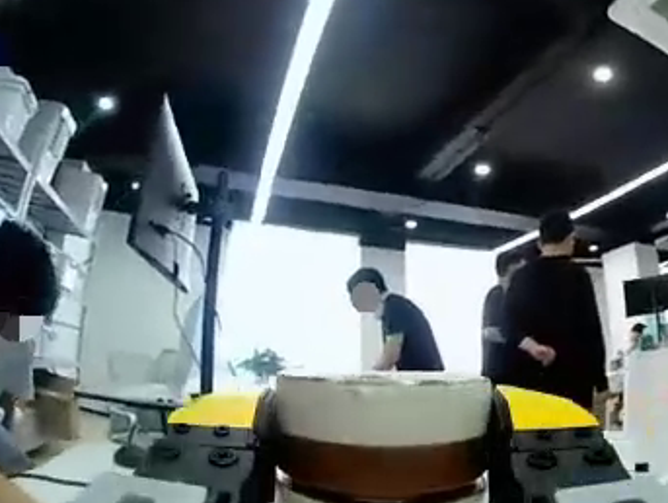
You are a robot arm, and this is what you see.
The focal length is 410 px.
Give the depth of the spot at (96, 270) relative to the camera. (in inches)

161.7 in

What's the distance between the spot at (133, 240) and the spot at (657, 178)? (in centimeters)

479.6 cm

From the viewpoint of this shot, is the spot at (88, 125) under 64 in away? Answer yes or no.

no

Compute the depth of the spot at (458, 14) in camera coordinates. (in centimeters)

205.8 cm

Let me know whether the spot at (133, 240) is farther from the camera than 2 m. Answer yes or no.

no

